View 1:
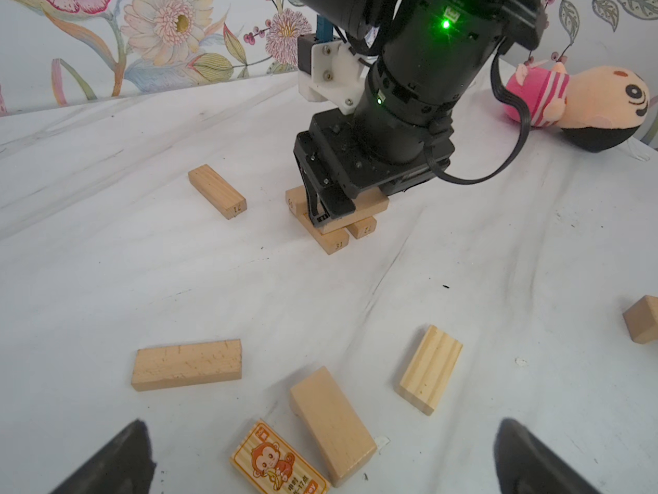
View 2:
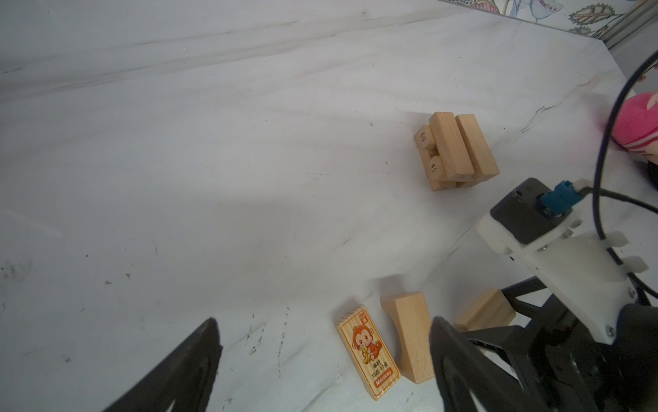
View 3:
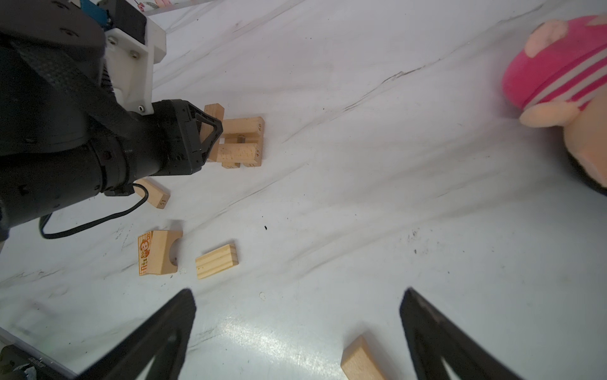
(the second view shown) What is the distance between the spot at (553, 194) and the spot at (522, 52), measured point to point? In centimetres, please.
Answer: ~45.0 cm.
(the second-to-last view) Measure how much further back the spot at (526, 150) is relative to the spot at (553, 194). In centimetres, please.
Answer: ~19.8 cm.
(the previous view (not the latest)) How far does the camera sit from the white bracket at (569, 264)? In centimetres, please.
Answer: ~14.5 cm.
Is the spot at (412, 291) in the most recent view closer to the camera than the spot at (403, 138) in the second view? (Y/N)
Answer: Y.
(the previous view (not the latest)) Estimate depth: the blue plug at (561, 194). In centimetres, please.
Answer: ~14.3 cm.
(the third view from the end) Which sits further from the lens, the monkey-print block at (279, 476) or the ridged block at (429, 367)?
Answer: The ridged block.
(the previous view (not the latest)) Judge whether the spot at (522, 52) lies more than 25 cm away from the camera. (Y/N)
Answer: Y.
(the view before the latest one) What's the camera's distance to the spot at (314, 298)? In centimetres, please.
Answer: ~21.1 cm.
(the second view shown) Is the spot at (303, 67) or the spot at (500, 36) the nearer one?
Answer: The spot at (303, 67).
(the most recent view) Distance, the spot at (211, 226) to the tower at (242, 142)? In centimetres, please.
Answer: ~13.6 cm.
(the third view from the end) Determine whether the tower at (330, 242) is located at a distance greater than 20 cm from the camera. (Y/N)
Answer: Y.
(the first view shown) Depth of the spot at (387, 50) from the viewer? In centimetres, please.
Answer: ~20.3 cm.
